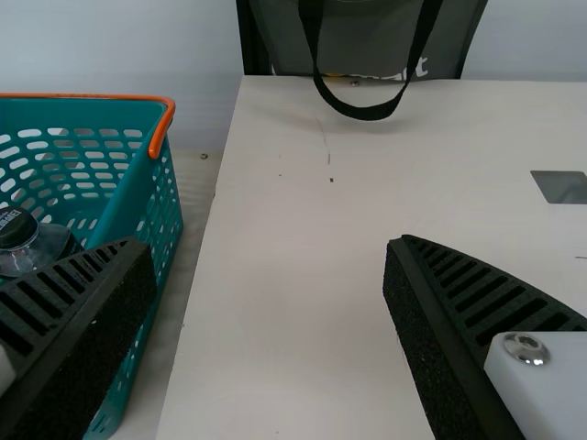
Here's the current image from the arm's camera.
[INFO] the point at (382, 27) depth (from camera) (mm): 368
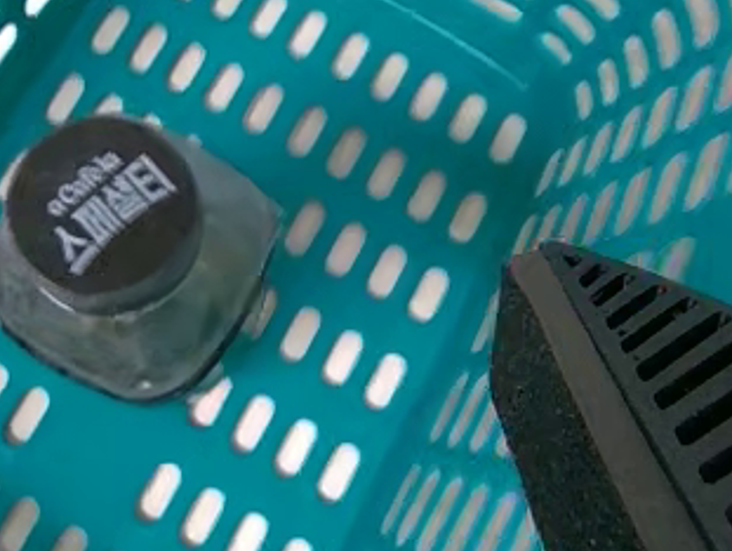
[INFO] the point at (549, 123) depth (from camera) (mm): 367
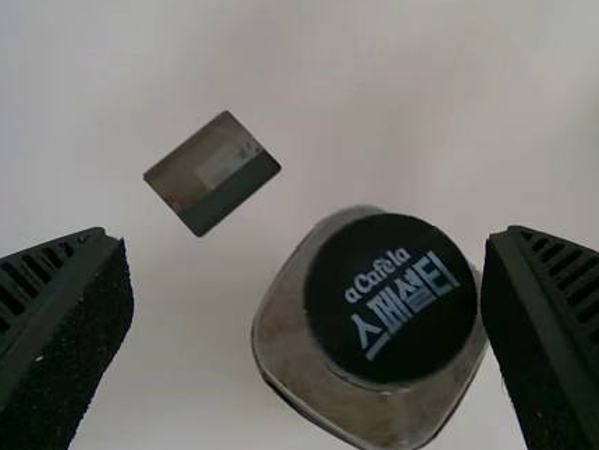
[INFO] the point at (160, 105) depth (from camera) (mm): 326
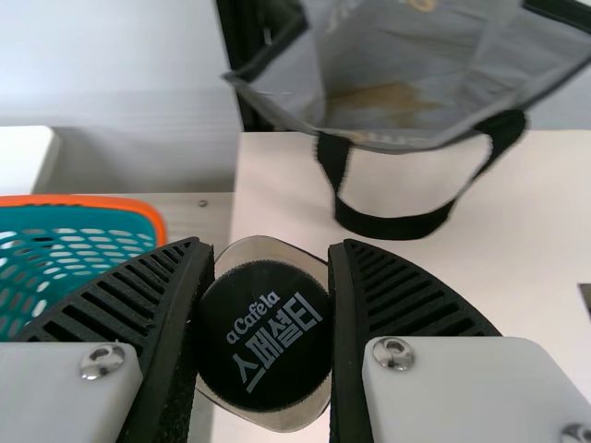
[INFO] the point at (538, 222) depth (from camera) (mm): 398
